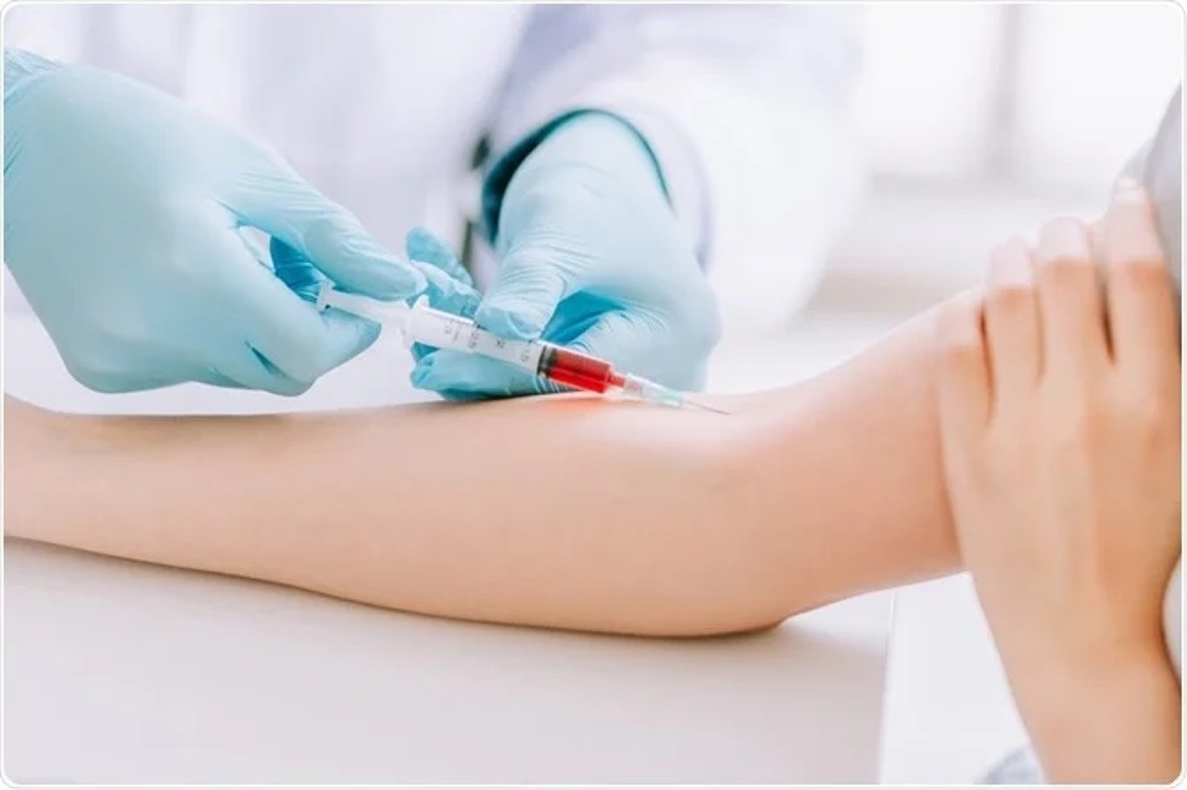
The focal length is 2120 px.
What is the maximum extent of the syringe?
Options: 6.5 cm | 3.3 cm | 12.9 cm
12.9 cm
How wide does the blue latex glove at (589, 265) measure?
Options: 97.2 cm | 44.9 cm | 9.6 cm | 20.8 cm
9.6 cm
Estimate the true distance between the syringe at (501, 350) and the blue latex glove at (589, 265).
Options: 6.7 cm | 4.3 cm
6.7 cm
